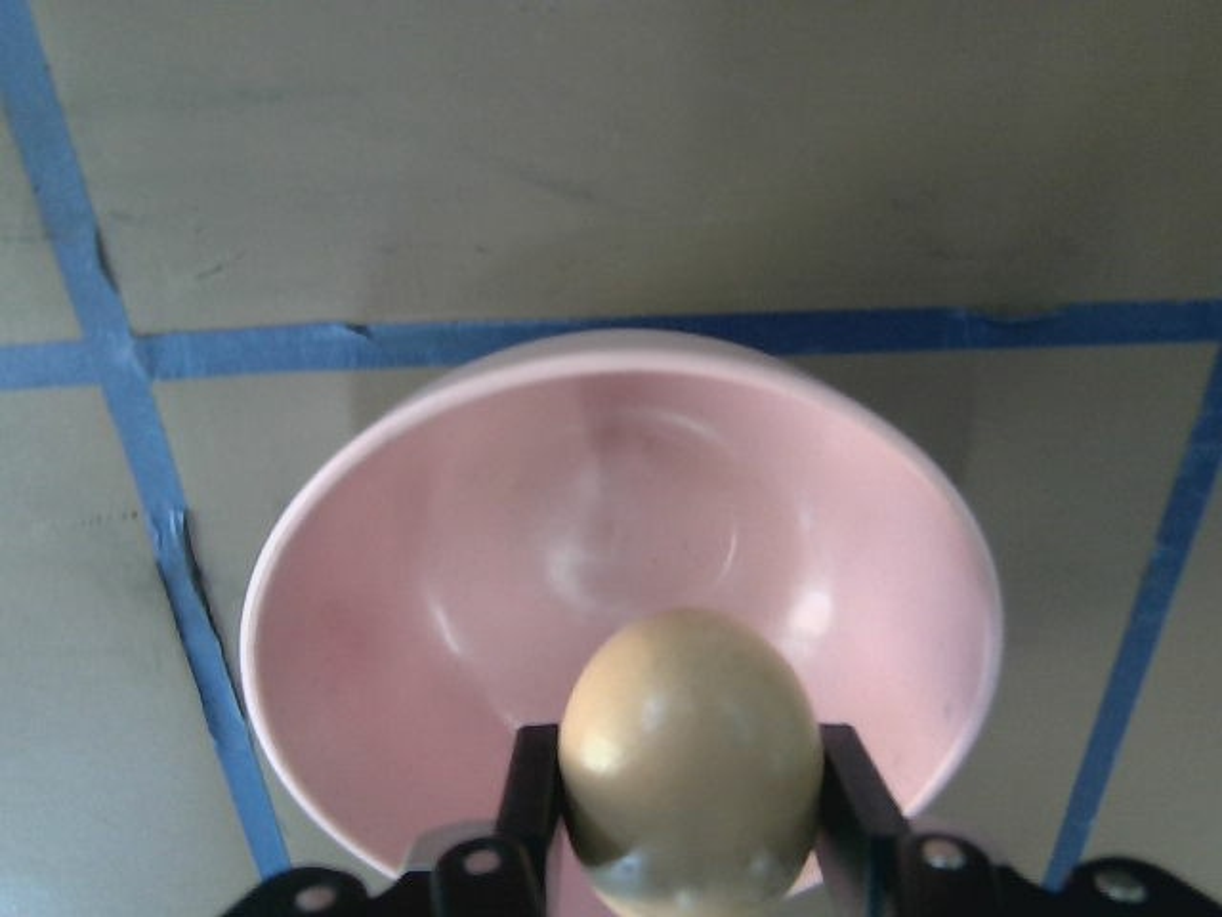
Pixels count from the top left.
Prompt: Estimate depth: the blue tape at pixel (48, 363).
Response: ~18 centimeters

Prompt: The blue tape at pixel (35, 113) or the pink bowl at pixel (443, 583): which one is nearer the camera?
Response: the blue tape

